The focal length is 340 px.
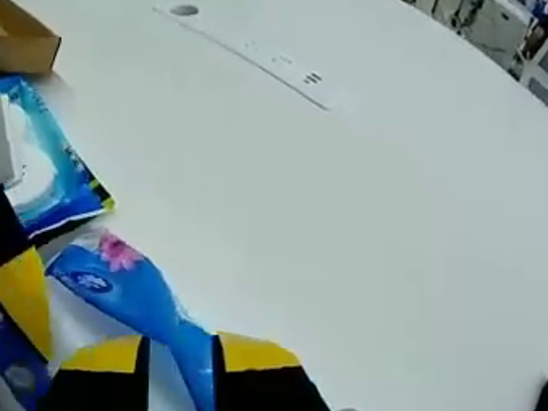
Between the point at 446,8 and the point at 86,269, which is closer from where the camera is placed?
the point at 86,269

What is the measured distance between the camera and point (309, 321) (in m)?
0.206

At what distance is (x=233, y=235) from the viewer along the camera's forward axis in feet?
0.743

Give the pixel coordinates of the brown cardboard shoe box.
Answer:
[8,31]

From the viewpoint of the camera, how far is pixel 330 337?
20.3 cm

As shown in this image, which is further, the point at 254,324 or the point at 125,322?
the point at 254,324

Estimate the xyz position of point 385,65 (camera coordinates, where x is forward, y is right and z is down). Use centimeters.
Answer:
(43.1, 16.6, -18.6)

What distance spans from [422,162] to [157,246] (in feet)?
0.871

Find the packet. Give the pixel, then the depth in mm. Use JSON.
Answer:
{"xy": [181, 358], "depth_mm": 122}

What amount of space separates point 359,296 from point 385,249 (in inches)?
1.85

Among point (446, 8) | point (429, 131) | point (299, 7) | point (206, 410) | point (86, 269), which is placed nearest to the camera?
point (206, 410)

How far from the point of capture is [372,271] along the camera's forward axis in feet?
0.783

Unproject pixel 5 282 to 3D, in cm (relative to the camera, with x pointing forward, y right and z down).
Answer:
(8.0, -8.2, 2.6)

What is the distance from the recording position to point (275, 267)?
221 millimetres

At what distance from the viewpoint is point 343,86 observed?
1.208 ft

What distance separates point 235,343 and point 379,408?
5.84 inches

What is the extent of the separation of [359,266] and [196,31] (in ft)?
1.084

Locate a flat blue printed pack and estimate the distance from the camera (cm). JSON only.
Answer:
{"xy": [41, 169], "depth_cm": 17.4}

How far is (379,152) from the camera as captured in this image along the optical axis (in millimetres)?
313

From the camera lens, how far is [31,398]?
0.312 ft
